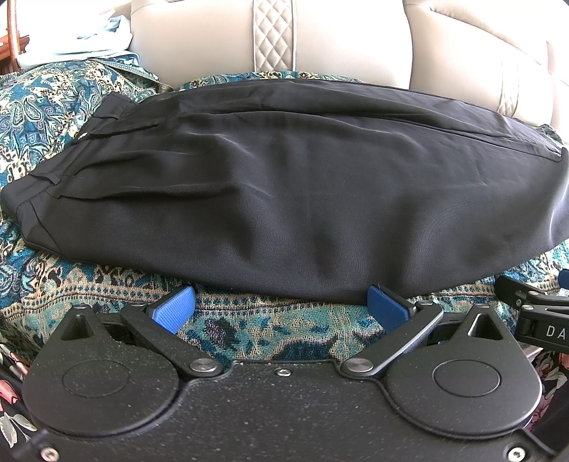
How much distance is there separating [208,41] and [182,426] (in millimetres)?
625

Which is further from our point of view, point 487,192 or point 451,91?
point 451,91

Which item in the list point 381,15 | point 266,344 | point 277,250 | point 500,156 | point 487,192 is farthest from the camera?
point 381,15

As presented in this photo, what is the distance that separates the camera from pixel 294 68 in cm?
49.3

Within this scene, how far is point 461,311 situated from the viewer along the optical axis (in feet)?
0.39

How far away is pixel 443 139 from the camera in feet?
0.72

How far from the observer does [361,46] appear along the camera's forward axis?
1.537ft

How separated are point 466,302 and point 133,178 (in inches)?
10.08

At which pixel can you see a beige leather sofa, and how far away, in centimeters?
(213, 39), 45.9 centimeters

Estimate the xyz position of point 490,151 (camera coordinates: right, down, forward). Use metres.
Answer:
(0.230, -0.079, 0.220)

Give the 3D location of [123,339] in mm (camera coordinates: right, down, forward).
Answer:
(-60, 44, 79)

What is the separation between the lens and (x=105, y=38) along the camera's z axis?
42.9 centimetres

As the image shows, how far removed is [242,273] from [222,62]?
0.52 meters

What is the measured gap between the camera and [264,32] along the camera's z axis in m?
0.45

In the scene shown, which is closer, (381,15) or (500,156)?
(500,156)

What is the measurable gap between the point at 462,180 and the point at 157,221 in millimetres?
234

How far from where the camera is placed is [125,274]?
0.479 ft

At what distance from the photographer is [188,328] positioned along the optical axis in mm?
123
